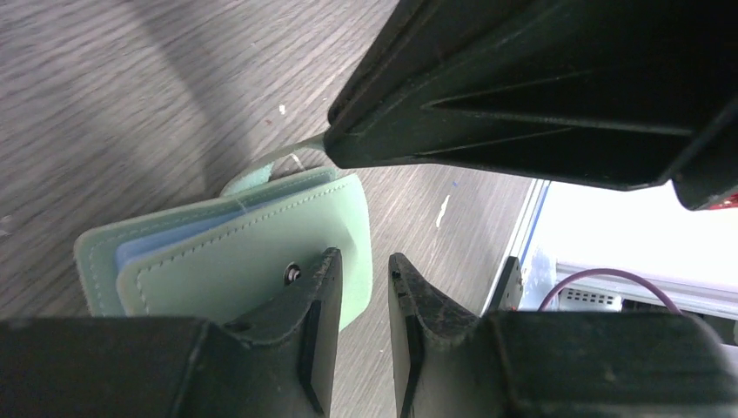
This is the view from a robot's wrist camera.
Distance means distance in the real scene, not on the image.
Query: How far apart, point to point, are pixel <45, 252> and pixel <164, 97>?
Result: 5.3 cm.
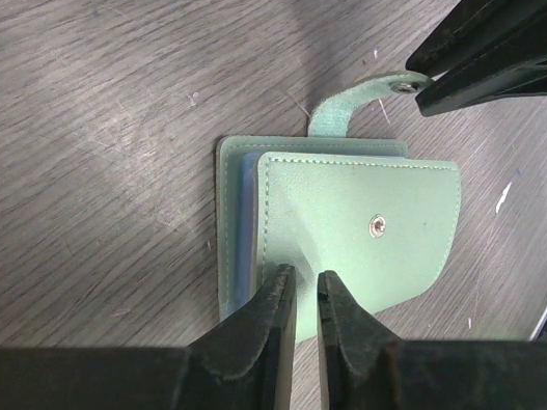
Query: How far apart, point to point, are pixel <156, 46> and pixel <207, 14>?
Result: 2.1 cm.
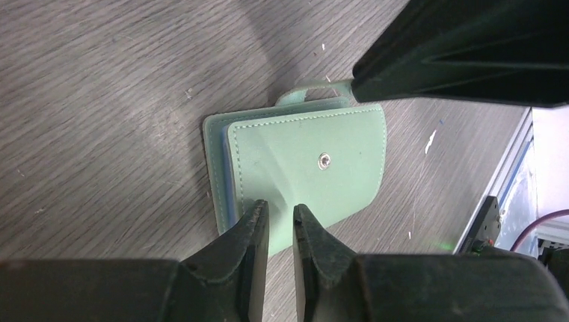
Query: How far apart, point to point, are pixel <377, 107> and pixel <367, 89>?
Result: 5.6 cm.
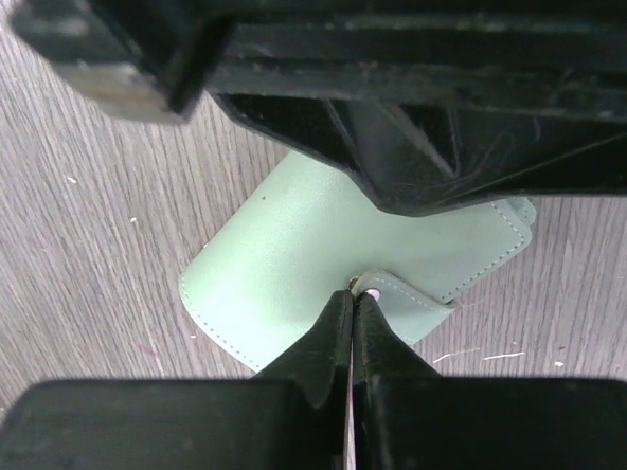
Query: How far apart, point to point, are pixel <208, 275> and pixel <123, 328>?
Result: 6.7 cm.
